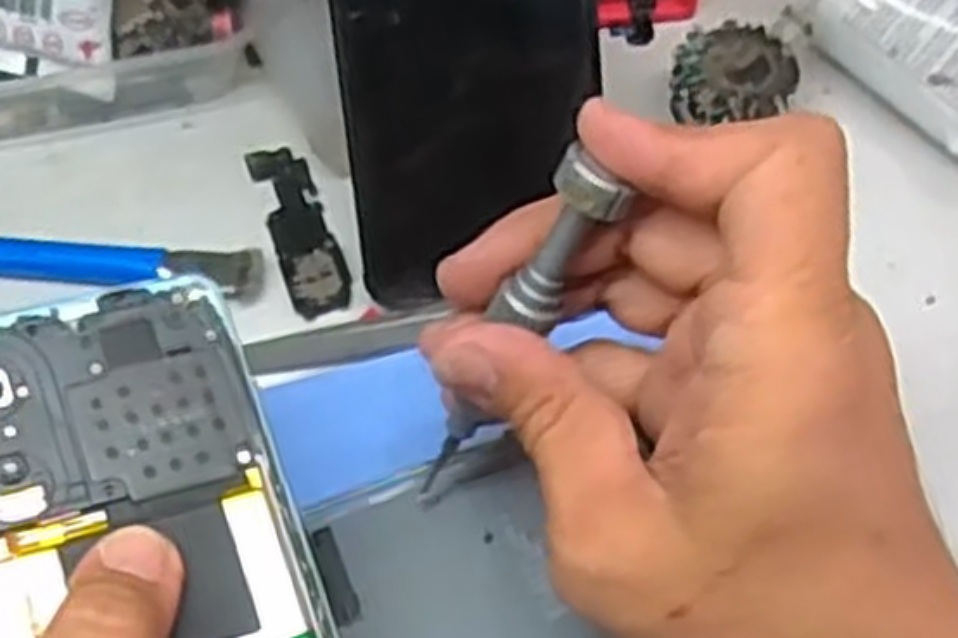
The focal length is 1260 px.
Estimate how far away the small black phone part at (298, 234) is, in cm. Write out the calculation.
Edge pixels: (273, 148), (331, 313)
Physical size parallel to the image plane ≈ 5.7 cm
Apparent size = sqrt((331 - 273)^2 + (313 - 148)^2) = 175 px
Distance = focal length * physical size / apparent size = 1260 * 5.7 / 175 = 41.0 cm
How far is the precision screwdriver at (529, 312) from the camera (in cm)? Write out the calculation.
Edge pixels: (585, 148), (427, 505)
Physical size parallel to the image plane ≈ 9.4 cm
Apparent size = sqrt((585 - 427)^2 + (505 - 148)^2) = 390 px
Distance = focal length * physical size / apparent size = 1260 * 9.4 / 390 = 30.4 cm
